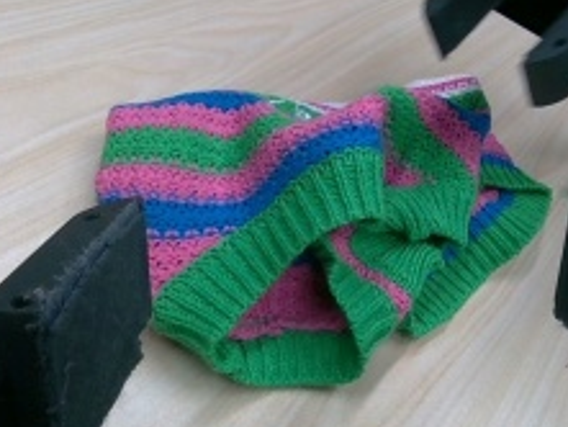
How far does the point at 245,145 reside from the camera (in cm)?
19.5

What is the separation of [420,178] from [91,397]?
0.165m

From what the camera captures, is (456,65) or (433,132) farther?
(456,65)

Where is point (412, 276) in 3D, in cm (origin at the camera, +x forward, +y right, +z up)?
(19.1, 4.4, -2.2)

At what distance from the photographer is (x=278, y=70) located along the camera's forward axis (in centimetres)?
30.2

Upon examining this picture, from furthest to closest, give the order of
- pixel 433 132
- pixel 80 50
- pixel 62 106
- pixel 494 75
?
pixel 494 75 → pixel 80 50 → pixel 62 106 → pixel 433 132

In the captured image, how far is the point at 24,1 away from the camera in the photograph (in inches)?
11.08

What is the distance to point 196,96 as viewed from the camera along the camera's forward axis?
213mm

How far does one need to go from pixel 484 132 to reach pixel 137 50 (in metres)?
0.171

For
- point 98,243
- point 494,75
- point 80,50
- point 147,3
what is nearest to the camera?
point 98,243

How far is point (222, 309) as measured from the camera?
165 millimetres

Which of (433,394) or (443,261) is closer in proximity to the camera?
(433,394)

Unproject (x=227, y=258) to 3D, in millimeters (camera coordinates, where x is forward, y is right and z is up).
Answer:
(173, -17, -14)

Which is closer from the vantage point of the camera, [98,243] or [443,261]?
[98,243]

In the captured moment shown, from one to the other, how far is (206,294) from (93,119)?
0.364 feet

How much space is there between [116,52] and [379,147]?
158mm

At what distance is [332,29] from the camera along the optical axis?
13.88 inches

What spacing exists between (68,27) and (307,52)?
12.9 centimetres

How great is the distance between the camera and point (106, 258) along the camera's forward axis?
0.255 ft

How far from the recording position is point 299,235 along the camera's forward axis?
6.64 inches

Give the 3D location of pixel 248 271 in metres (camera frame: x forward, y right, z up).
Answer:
(0.171, -0.011, -0.017)

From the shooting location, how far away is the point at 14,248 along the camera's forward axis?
18.7 cm

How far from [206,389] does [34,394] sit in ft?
0.366
